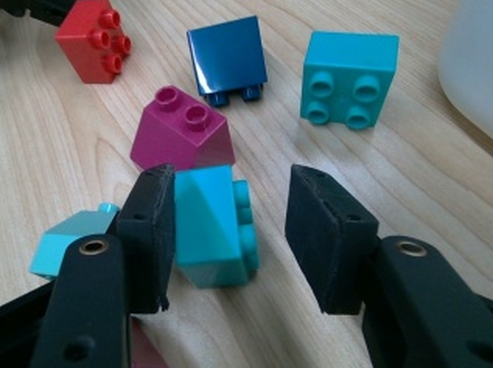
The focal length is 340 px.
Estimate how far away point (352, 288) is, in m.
0.075
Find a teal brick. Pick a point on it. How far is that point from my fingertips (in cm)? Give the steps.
Where the fingertips would meet: pixel (231, 201), depth ≈ 11.2 cm
Teal brick: pixel (350, 61), depth ≈ 12.2 cm
Ahead = object depth − fingertip depth = 12.2 − 11.2 = 1.0 cm
Right of the fingertips ≈ 4.4 cm
Down from the fingertips ≈ -5.0 cm
Total distance = √(ahead² + right² + down²) = √(1.0² + 4.4² + (-5.0)²) = 6.7 cm
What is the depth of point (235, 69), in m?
0.150
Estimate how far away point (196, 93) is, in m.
0.173
